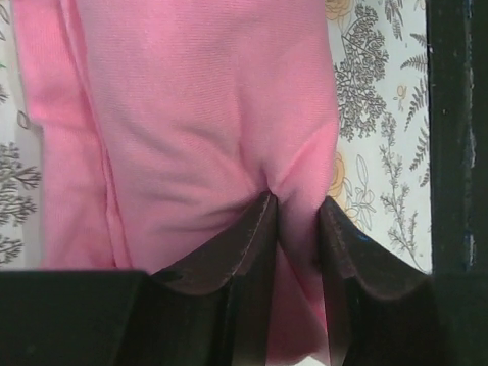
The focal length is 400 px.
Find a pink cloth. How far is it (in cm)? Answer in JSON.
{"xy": [171, 25], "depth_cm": 11.4}
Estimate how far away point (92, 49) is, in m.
0.118
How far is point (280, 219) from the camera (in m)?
0.135
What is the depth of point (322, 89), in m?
0.135
